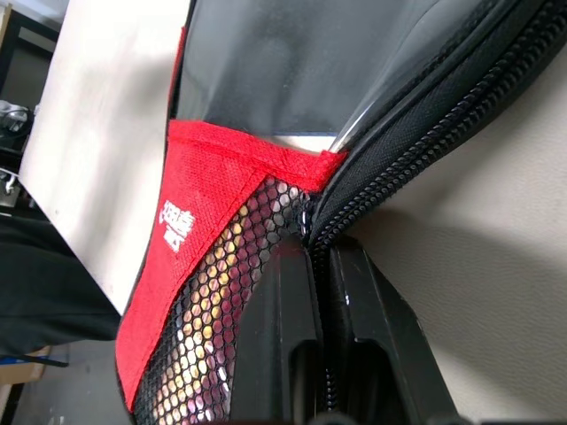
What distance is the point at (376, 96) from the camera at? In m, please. Around 0.080 m
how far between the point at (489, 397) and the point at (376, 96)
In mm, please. Around 76 mm
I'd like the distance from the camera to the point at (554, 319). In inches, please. Around 3.0 in
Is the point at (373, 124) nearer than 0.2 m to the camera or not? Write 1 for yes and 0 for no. 1
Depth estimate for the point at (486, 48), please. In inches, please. Around 2.6 in
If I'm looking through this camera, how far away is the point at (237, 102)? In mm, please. Around 140 mm
